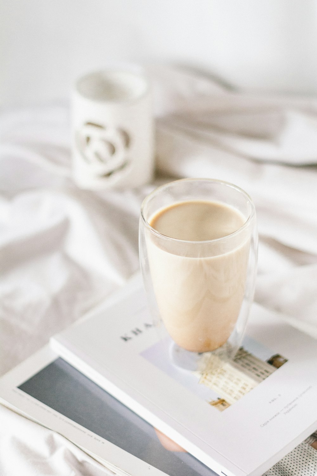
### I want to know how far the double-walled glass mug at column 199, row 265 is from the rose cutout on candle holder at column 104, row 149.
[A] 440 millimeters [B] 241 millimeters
B

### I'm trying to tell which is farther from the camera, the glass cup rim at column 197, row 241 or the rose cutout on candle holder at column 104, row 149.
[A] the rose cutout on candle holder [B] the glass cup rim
A

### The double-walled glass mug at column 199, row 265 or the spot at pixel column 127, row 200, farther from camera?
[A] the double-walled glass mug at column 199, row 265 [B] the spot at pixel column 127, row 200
B

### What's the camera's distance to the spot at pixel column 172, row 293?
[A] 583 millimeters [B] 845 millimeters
A

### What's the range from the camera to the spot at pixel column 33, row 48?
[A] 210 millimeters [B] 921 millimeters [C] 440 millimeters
B

